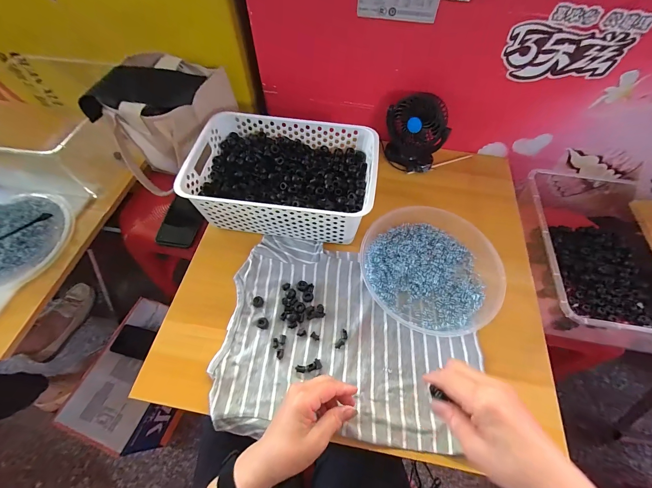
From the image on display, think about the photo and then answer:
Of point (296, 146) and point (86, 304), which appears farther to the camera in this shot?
point (86, 304)

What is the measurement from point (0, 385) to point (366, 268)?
91.7cm

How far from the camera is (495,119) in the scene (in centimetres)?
56.3

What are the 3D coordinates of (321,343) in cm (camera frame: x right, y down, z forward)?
(-0.7, 15.3, 42.7)

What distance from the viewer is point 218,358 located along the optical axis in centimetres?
41.1

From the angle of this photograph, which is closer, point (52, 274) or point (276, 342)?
point (276, 342)

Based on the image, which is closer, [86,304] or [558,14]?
[558,14]

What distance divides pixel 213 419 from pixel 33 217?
56.1cm

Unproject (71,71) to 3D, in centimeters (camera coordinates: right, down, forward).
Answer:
(-67.3, -45.6, 73.8)

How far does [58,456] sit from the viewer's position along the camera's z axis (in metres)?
0.780

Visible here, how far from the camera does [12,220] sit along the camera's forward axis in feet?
1.809

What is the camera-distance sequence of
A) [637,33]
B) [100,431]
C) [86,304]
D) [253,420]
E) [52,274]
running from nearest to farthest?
[253,420]
[637,33]
[52,274]
[100,431]
[86,304]

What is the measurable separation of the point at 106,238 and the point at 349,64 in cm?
80.5

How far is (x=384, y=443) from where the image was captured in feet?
1.197

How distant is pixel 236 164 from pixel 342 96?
0.939 ft

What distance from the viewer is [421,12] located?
1.441ft

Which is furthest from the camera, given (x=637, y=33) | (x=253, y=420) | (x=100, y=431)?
(x=100, y=431)

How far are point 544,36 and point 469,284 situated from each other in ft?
1.349

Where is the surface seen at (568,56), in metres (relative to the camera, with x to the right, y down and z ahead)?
(0.396, -0.307, 0.456)

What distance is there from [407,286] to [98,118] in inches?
25.80

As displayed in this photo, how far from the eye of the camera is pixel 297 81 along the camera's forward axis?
0.605 metres

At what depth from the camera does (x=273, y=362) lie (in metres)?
0.412

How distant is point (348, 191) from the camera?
1.675 feet
